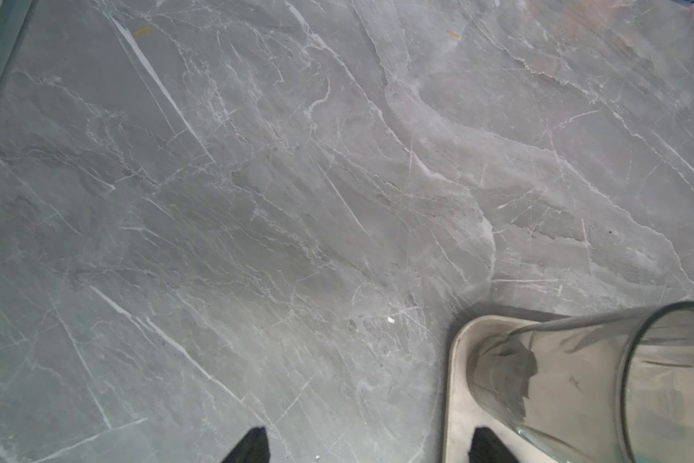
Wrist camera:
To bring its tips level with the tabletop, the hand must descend 143 mm.
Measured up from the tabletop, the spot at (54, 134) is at 0 mm.
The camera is 243 mm above the tabletop.
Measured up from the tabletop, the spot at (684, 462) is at 111 mm.
